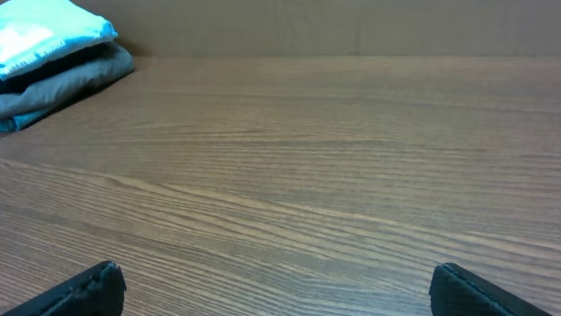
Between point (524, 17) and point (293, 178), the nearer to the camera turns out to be point (293, 178).
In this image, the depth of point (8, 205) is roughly 0.39 m.
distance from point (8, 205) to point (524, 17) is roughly 0.73 m
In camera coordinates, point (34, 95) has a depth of 0.53 m.
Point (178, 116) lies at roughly 0.50 m from the camera.
